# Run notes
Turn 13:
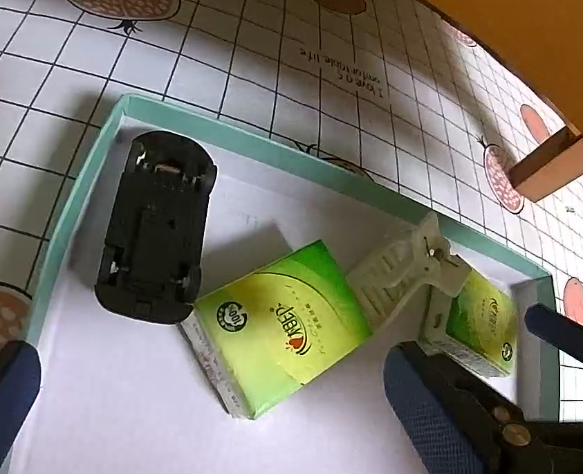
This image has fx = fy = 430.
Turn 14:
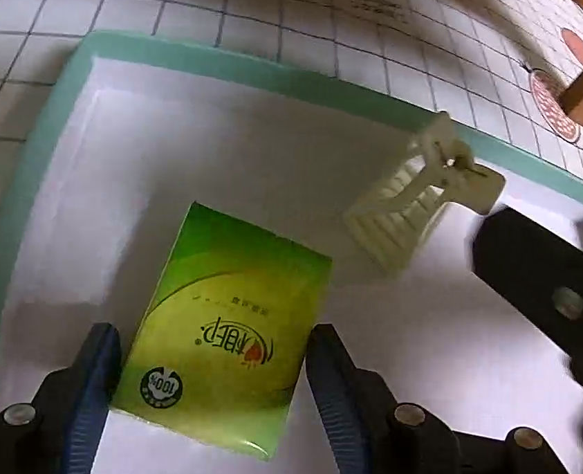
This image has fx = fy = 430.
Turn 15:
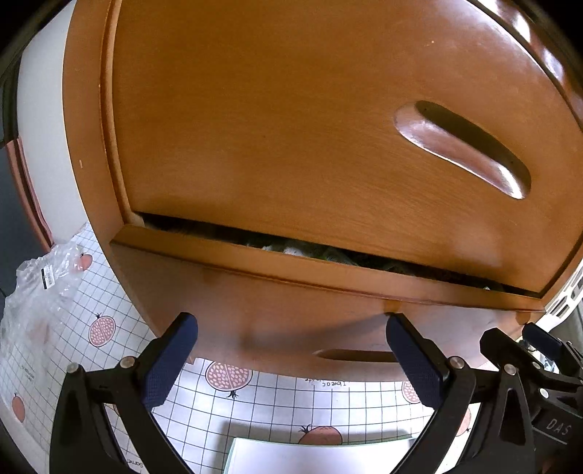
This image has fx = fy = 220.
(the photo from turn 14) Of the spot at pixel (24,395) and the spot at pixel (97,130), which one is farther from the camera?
spot at pixel (97,130)
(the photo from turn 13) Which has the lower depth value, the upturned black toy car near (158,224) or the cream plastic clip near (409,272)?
upturned black toy car
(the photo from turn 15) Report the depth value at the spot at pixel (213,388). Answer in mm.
277
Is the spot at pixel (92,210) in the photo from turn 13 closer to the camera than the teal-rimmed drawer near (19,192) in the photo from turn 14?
no
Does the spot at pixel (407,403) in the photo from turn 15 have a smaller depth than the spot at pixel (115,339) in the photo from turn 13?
no
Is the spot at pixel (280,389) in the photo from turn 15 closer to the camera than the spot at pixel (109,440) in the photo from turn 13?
no
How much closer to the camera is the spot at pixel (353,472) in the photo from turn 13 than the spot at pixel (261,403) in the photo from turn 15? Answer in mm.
104
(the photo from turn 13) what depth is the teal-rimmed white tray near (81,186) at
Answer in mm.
129
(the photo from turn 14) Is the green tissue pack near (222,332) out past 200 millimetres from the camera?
no
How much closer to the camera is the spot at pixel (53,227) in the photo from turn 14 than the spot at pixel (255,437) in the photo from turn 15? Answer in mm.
106
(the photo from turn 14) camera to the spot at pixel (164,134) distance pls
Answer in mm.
150
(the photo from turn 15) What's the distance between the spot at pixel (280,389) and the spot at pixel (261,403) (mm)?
38
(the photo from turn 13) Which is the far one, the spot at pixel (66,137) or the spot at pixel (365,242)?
spot at pixel (365,242)
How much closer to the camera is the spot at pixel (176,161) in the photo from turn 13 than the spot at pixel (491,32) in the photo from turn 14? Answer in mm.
117
